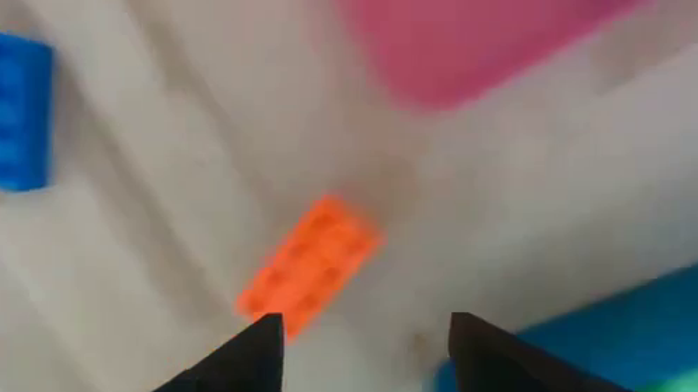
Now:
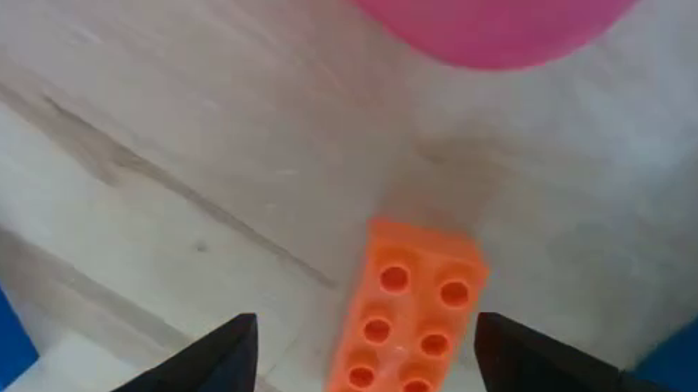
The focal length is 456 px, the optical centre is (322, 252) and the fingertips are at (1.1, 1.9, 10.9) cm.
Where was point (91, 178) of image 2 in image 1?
[155, 84]
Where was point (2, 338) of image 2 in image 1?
[34, 158]
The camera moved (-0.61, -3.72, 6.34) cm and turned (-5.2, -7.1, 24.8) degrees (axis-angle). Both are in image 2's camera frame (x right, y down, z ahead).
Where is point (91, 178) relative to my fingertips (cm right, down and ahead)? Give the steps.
Match in image 1: (155, 84)
Lens distortion: small
Without the rotation = (155, 84) rotated by (5.2, 7.1, -24.8) degrees = (149, 119)
Disparity in y = 119 − 178 = -59 px
Pixels from centre = 119 − 252 = -133 px
Depth = (focal length × move down − pixels from centre × move ahead) ÷ disparity = (456 × (-3.72) − (-133) × 6.34) ÷ (-59) = (-1696.32 − (-843.22)) ÷ (-59) = -853.1 ÷ (-59) = 14.5 cm
Right of the camera = (x − centre x) × depth ÷ focal length = (91 − 322) × 14.5 ÷ 456 = -7.3 cm
Down from the camera = (y − centre y) × depth ÷ focal length = (178 − 252) × 14.5 ÷ 456 = -2.4 cm
From the fingertips = (right, down, depth) − fingertips = (-7.3, -2.4, 14.5) − (1.1, 1.9, 10.9) = (-8.4, -4.3, 3.6) cm
Is that point where the fingertips would close? no
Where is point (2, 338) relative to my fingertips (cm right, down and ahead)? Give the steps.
Match in image 1: (34, 158)
Lens distortion: small
Without the rotation = (34, 158) rotated by (5.2, 7.1, -24.8) degrees = (84, 235)
Disparity in y = 235 − 338 = -103 px
Pixels from centre = 235 − 252 = -17 px
Depth = (focal length × move down − pixels from centre × move ahead) ÷ disparity = (456 × (-3.72) − (-17) × 6.34) ÷ (-103) = (-1696.32 − (-107.78)) ÷ (-103) = -1588.54 ÷ (-103) = 15.4 cm
Right of the camera ≈ -11.0 cm
Down from the camera ≈ 2.9 cm
From the fingertips = (right, down, depth) − fingertips = (-11.0, 2.9, 15.4) − (1.1, 1.9, 10.9) = (-12.1, 1.0, 4.5) cm
Is that point where the fingertips would close? no
